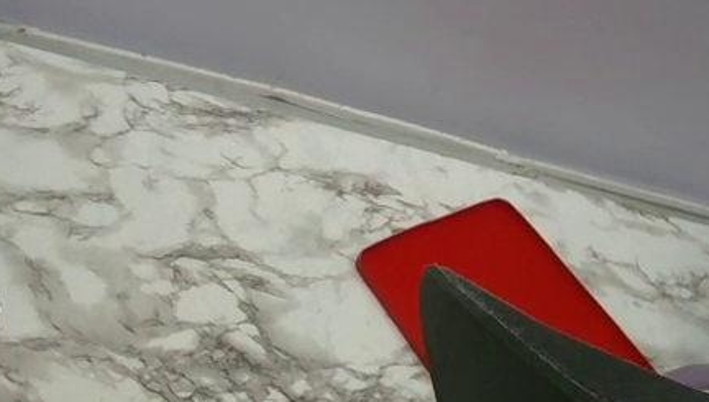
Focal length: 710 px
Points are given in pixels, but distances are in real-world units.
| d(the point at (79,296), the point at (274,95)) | 0.323 m |
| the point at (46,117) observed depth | 0.634 m |
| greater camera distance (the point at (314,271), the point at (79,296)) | the point at (314,271) |
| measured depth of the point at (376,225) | 0.695 m |
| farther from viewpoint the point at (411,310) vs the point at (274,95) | the point at (274,95) |
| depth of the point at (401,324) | 0.628 m |
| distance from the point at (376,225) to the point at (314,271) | 0.091 m |
